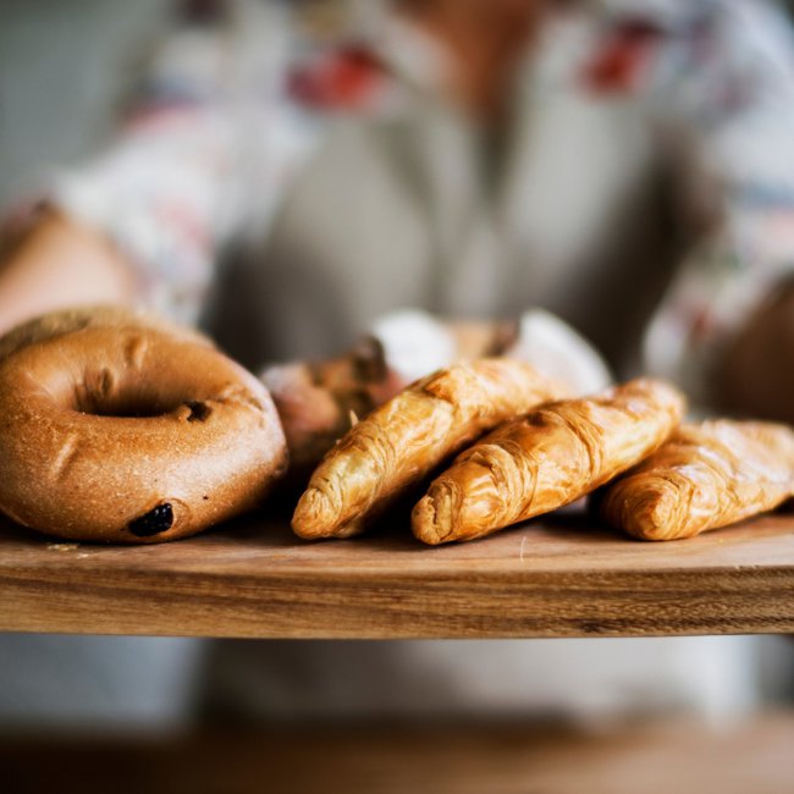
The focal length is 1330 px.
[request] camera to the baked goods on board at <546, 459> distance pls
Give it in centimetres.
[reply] It's roughly 46.0 centimetres from the lens.
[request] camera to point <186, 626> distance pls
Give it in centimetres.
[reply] It's roughly 43.3 centimetres from the lens.
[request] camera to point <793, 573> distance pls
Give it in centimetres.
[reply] It's roughly 43.4 centimetres from the lens.
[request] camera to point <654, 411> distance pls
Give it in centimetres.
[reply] It's roughly 49.8 centimetres from the lens.
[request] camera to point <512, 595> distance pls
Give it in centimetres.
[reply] It's roughly 42.9 centimetres from the lens.
